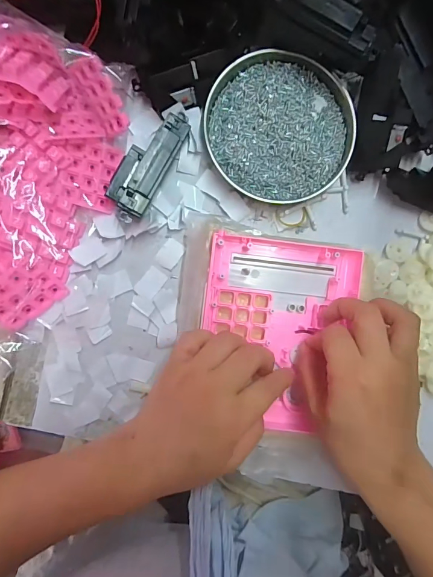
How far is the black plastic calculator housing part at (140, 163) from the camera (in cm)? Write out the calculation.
Edges: (180, 111), (124, 212)
Actual size: about 10.2 cm
Size in pixels = sqrt((180 - 124)^2 + (212 - 111)^2) = 115 px
Focal length: about 360 px
Distance = focal length * actual size / size in pixels = 360 * 10.2 / 115 = 31.9 cm
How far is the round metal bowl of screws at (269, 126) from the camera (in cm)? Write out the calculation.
Edges: (278, 49), (278, 205)
Actual size: about 14.5 cm
Size in pixels = 205 - 49 = 156 px
Distance = focal length * actual size / size in pixels = 360 * 14.5 / 156 = 33.5 cm
